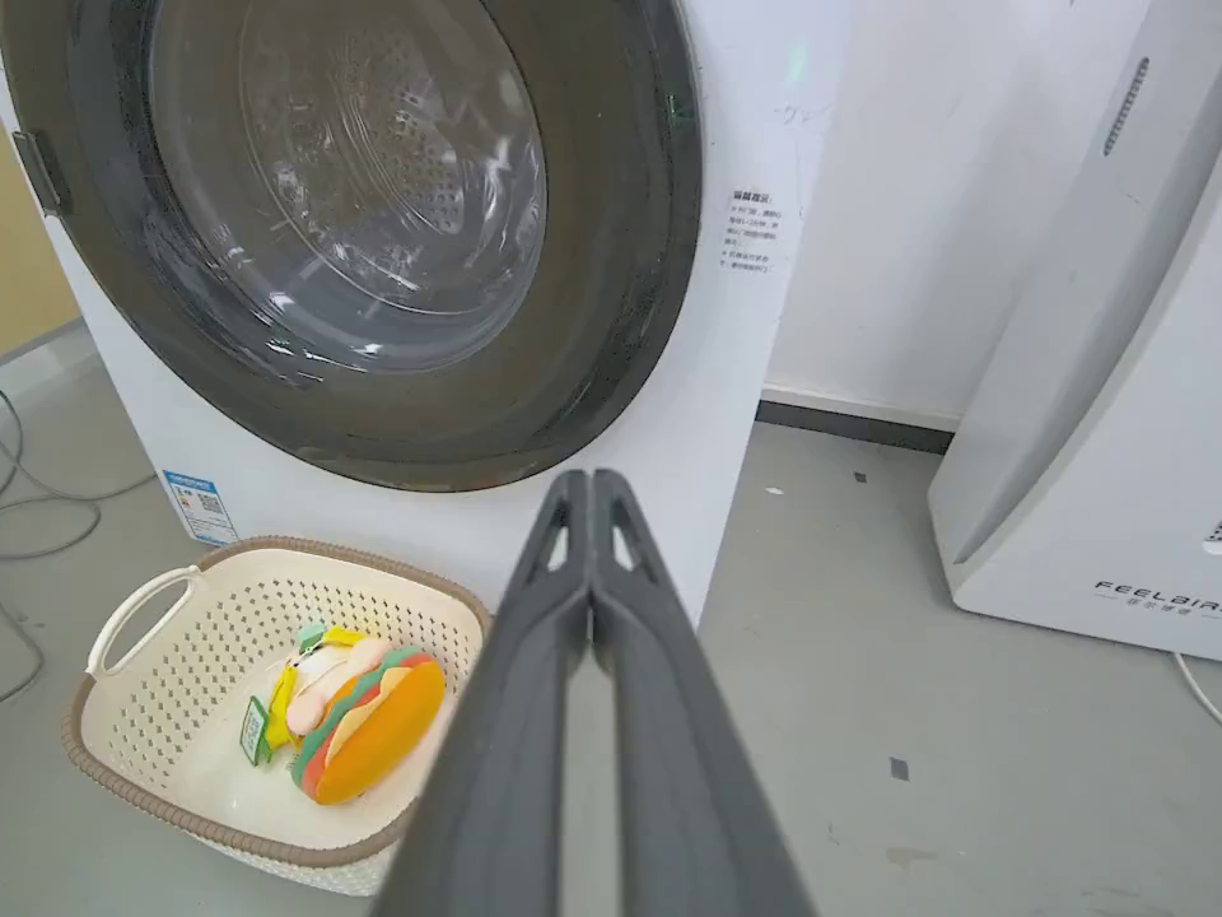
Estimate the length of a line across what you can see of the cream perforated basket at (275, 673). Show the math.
Real size: about 25.3 cm
Opposite edges: (203, 841), (331, 545)
Size in pixels = sqrt((331 - 203)^2 + (841 - 545)^2) = 322 px
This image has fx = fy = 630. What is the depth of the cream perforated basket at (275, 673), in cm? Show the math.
Depth = focal length * real size / size in pixels = 630 * 25.3 / 322 = 49.5 cm
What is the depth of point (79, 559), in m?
0.767
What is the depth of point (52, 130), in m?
0.431
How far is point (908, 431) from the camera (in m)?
0.973
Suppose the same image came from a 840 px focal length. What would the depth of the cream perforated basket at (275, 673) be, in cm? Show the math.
Depth = focal length * real size / size in pixels = 840 * 25.3 / 322 = 66.0 cm
